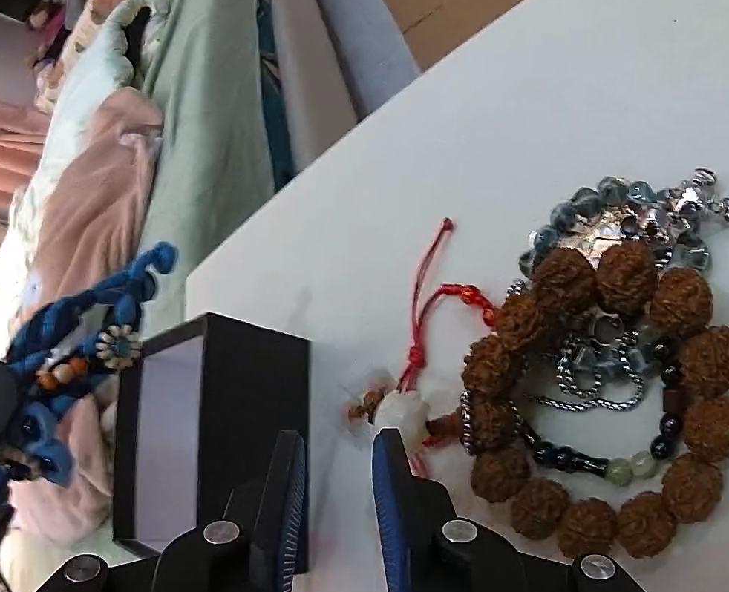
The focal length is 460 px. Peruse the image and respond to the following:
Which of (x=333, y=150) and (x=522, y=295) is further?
(x=333, y=150)

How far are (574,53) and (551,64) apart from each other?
0.012 meters

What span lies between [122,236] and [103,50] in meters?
0.487

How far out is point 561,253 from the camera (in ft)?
0.422

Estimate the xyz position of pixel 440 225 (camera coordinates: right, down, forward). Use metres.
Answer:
(0.031, -0.029, 0.186)

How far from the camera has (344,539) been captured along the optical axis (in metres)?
0.176

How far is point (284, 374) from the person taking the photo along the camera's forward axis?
203 millimetres

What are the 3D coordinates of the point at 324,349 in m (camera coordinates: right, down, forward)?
(-0.019, 0.025, 0.215)

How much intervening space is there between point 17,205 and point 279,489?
4.937ft

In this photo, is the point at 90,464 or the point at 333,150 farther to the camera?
the point at 90,464

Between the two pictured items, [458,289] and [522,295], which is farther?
[458,289]

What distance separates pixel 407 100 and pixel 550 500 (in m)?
0.191

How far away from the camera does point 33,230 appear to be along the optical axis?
0.880 metres

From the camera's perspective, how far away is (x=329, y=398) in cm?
20.4

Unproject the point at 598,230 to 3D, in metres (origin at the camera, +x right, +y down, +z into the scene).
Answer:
(0.077, -0.023, 0.136)

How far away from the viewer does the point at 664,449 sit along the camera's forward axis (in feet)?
0.351

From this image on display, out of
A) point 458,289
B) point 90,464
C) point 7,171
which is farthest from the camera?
point 7,171

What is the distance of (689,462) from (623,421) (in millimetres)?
26

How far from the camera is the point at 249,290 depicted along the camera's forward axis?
0.271 m

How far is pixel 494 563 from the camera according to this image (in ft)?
0.208

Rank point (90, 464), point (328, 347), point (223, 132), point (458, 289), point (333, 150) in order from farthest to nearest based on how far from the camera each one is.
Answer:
point (223, 132)
point (90, 464)
point (333, 150)
point (328, 347)
point (458, 289)

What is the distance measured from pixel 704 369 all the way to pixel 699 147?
0.076 meters

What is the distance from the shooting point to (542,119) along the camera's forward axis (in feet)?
0.535
